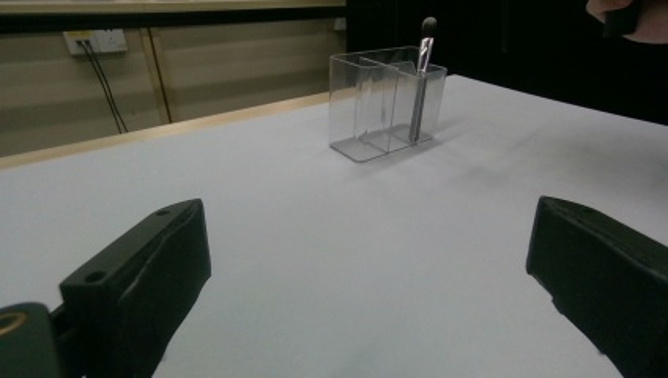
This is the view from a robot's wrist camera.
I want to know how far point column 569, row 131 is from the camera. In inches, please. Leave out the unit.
18.1
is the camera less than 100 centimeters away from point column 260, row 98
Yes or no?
no
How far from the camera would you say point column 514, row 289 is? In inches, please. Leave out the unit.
8.9
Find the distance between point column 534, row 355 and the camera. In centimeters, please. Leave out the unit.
18.7
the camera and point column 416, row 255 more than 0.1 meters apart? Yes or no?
yes
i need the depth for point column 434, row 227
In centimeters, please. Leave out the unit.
28.0
